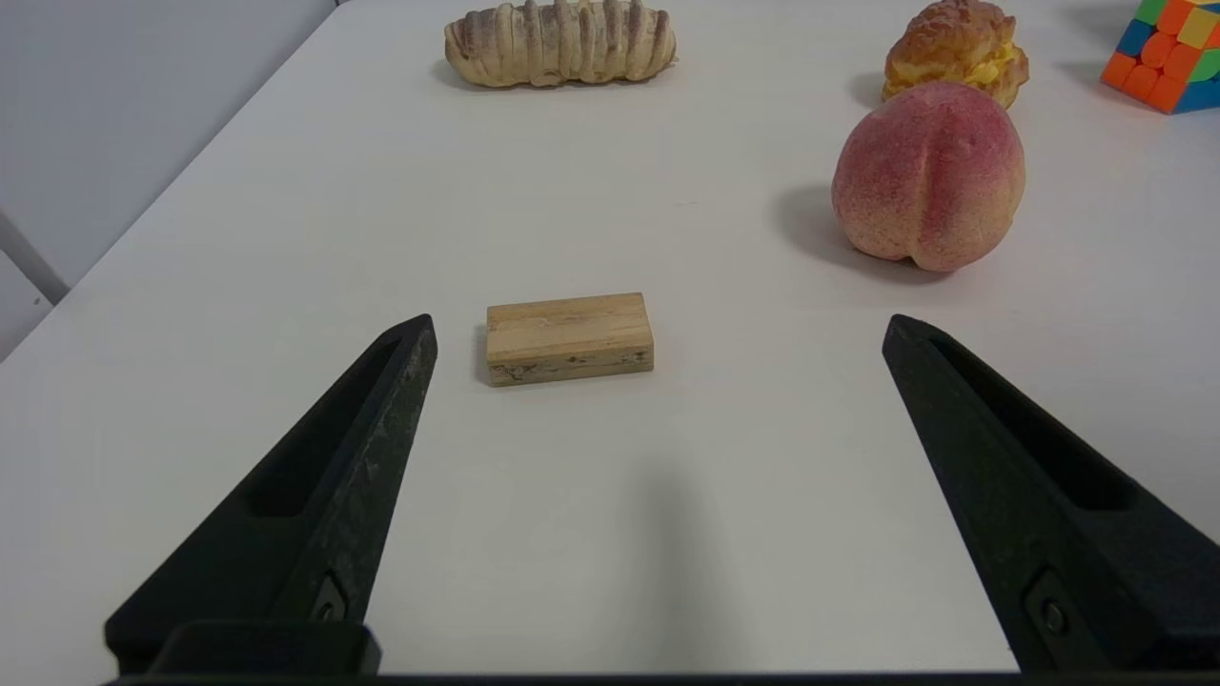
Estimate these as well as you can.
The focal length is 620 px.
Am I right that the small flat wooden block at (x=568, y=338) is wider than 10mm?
yes

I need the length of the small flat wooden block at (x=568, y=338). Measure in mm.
61mm

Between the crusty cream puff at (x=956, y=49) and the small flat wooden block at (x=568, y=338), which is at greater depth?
the crusty cream puff

